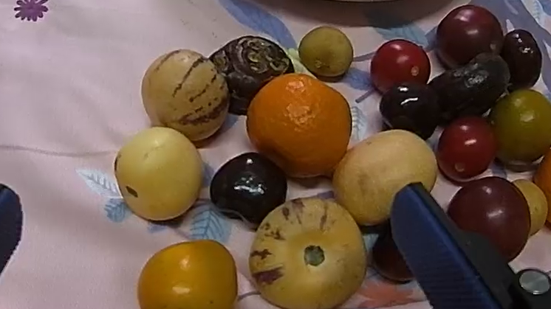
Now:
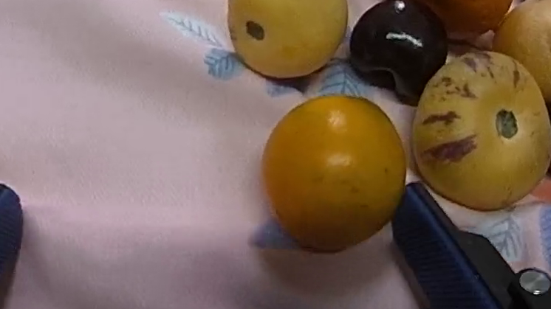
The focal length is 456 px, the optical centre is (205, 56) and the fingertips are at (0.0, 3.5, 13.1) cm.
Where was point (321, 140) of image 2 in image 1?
[170, 276]
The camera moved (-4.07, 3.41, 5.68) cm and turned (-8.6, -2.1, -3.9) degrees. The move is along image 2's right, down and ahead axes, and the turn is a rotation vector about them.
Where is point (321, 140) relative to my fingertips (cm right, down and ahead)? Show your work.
In image 1: (170, 276)
Lens distortion: too large to triangulate
Depth ≈ 10.0 cm
Right of the camera = (x - centre x) * depth / focal length = (321 - 205) * 10.0 / 456 = 2.5 cm
Down from the camera = (y - centre y) * depth / focal length = (140 - 56) * 10.0 / 456 = 1.8 cm
Offset = (right, down, depth) - fingertips = (2.5, 1.8, 10.0) - (0.0, 3.5, 13.1) = (2.5, -1.7, -3.1) cm
Between the fingers? no
